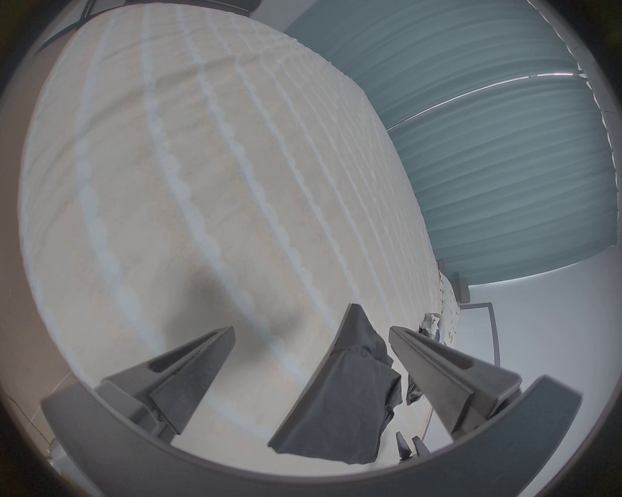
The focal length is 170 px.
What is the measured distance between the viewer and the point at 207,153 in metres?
0.14

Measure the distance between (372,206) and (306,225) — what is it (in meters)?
0.24

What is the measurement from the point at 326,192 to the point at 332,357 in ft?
0.80

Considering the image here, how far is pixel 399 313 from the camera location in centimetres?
39.6

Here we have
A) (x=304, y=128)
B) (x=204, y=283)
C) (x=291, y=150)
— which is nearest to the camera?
(x=204, y=283)

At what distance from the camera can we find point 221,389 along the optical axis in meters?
0.11

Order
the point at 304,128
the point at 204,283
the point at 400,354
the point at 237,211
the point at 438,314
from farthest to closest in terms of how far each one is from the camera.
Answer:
1. the point at 438,314
2. the point at 304,128
3. the point at 237,211
4. the point at 204,283
5. the point at 400,354

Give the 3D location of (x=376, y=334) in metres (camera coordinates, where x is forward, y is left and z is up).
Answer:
(0.250, -0.110, -0.142)

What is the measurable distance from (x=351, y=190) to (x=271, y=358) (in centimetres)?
31.8

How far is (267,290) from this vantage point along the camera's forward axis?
162mm

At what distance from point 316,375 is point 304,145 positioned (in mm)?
336

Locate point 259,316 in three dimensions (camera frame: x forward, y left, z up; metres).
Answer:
(0.150, 0.048, -0.065)

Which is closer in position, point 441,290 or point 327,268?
point 327,268

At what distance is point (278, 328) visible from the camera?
0.16m

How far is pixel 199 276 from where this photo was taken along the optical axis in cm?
12.1

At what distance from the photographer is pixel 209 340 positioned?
2.73 inches

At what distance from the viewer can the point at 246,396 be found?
11.8 centimetres

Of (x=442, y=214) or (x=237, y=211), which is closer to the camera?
(x=237, y=211)

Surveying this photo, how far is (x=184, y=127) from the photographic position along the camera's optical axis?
0.403 ft

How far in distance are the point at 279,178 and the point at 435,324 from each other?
2.411 feet

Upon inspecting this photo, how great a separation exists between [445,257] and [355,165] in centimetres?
167.0

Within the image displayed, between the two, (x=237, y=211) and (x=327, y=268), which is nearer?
(x=237, y=211)

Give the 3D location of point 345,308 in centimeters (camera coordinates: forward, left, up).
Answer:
(24.2, -5.2, -9.0)
